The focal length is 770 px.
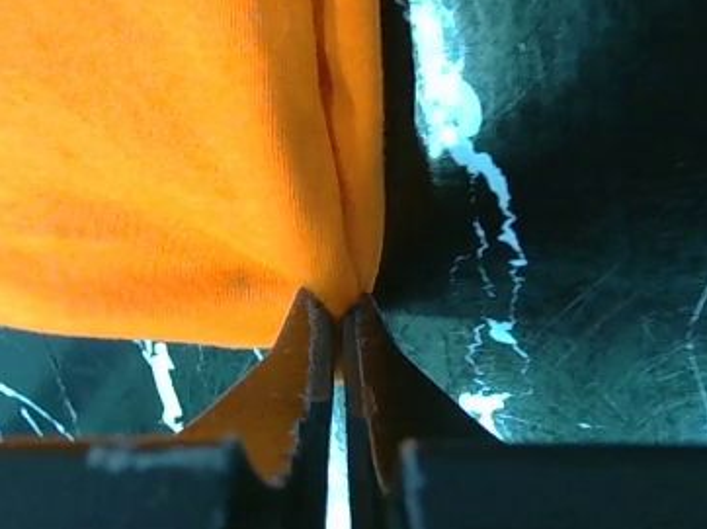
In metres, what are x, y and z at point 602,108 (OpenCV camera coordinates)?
(0.038, -0.024, 0.115)

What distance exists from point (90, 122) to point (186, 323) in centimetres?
4.7

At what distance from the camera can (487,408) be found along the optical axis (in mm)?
156

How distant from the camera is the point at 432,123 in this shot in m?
0.129

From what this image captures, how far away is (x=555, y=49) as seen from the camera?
11.4 cm

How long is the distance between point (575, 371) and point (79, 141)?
0.349 feet

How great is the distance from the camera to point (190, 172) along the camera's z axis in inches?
5.62

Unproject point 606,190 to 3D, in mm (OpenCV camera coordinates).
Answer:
(40, -12, 122)

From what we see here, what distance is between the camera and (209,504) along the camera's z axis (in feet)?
0.113

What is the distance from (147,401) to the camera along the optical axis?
0.209 meters

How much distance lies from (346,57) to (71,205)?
0.076 m

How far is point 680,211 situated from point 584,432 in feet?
0.165

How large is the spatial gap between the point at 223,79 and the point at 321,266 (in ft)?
0.120

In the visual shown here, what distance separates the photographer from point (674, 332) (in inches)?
5.08

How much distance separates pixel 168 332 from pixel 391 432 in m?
0.100

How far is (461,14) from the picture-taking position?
0.384 feet

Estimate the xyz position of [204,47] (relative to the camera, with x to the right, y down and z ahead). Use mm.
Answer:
(-25, -36, 124)

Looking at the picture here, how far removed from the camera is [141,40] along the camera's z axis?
0.437ft

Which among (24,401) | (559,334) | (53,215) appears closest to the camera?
(559,334)

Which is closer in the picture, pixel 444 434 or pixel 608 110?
pixel 444 434

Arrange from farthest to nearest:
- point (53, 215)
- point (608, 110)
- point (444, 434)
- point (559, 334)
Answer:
1. point (53, 215)
2. point (559, 334)
3. point (608, 110)
4. point (444, 434)

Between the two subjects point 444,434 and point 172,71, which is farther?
point 172,71

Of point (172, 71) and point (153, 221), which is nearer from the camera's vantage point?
point (172, 71)
